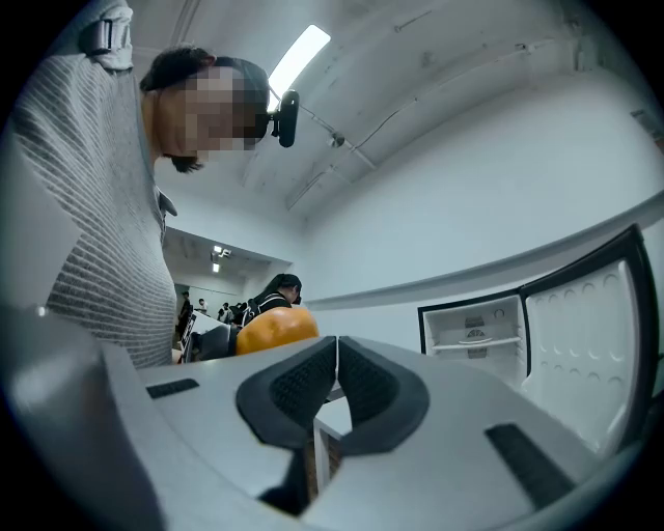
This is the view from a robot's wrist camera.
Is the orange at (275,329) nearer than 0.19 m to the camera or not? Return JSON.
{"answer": true}
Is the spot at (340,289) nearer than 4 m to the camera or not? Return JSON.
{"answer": true}
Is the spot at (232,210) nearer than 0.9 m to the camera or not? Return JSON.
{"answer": false}
